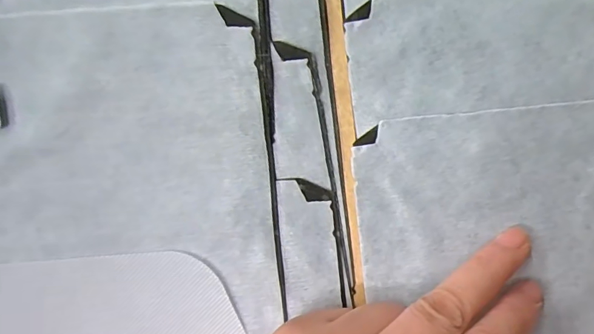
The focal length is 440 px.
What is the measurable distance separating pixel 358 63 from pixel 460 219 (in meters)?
0.081

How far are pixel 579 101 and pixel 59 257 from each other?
0.238 metres

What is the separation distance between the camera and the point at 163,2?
0.203m

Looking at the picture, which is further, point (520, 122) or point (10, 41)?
point (10, 41)

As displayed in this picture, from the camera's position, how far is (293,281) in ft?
0.660

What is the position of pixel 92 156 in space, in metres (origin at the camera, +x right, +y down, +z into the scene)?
(-0.085, -0.004, 0.211)

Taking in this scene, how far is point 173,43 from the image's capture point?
203 millimetres

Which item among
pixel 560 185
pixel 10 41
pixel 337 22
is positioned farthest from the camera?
pixel 10 41

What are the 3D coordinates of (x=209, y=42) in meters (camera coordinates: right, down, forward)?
(-0.034, -0.052, 0.199)

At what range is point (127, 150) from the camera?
21.1cm

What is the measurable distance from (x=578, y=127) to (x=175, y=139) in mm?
173

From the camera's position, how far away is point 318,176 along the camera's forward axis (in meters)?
0.199

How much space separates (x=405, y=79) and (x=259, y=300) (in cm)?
11.7

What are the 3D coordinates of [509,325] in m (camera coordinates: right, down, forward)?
(0.080, 0.060, 0.151)

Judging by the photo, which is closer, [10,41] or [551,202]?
[551,202]

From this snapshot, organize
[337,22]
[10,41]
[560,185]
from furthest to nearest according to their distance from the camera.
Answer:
[10,41] > [337,22] > [560,185]

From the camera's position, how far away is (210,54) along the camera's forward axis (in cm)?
20.1

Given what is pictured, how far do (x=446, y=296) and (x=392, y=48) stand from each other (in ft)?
0.346

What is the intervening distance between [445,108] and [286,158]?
0.239 feet

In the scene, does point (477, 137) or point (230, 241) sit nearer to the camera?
point (477, 137)

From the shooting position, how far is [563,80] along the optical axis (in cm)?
17.2

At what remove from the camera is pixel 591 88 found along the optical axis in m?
0.169

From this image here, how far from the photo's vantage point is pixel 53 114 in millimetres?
216
